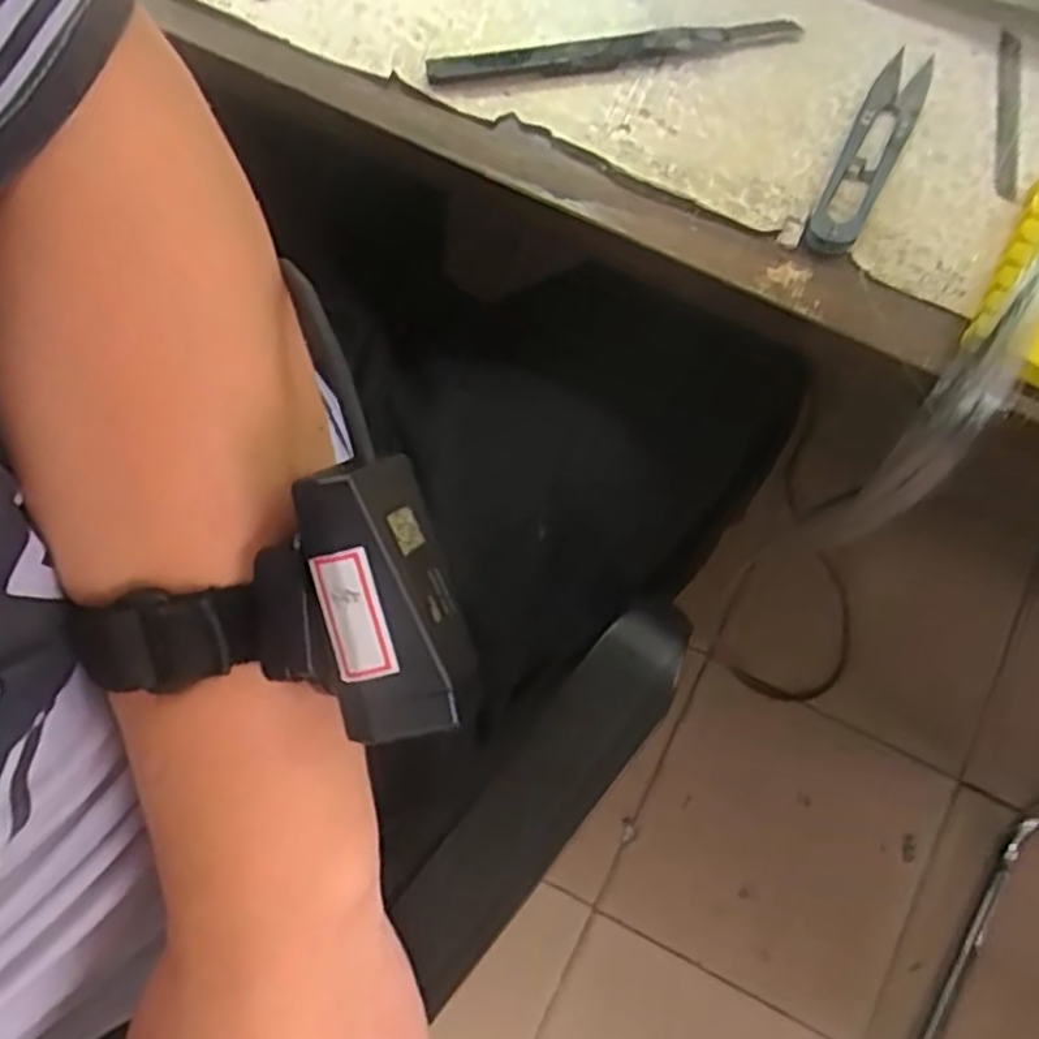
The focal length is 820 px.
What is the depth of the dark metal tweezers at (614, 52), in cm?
35.4
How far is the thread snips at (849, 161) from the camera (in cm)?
34.1
